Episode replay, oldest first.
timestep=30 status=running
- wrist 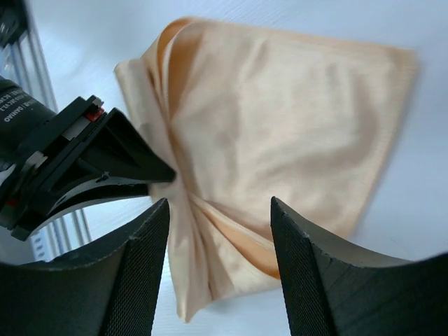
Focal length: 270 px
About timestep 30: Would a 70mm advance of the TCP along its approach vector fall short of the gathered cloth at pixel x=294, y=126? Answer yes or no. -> yes
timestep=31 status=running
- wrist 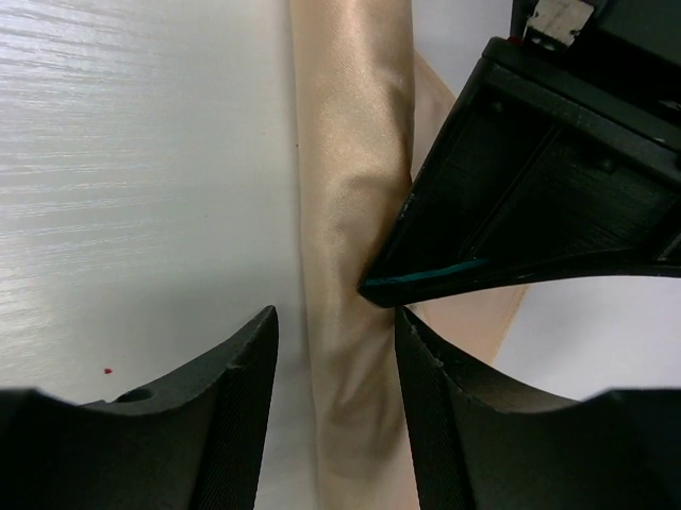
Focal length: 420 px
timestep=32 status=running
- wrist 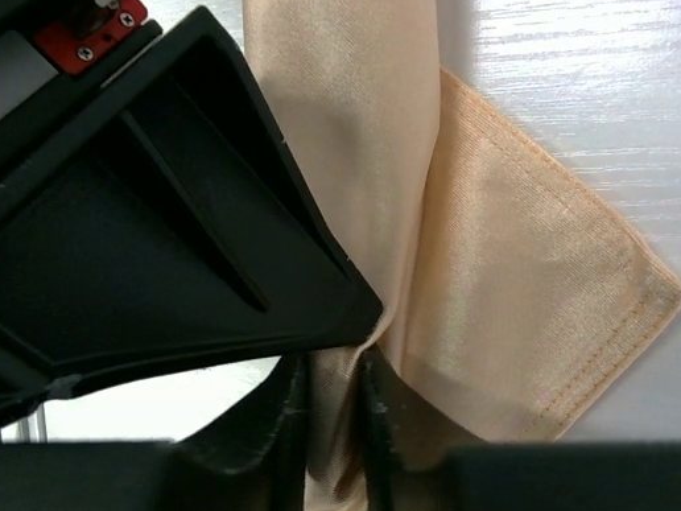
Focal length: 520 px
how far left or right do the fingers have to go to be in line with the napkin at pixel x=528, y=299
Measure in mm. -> right 49mm
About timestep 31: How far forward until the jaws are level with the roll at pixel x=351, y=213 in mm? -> around 19mm
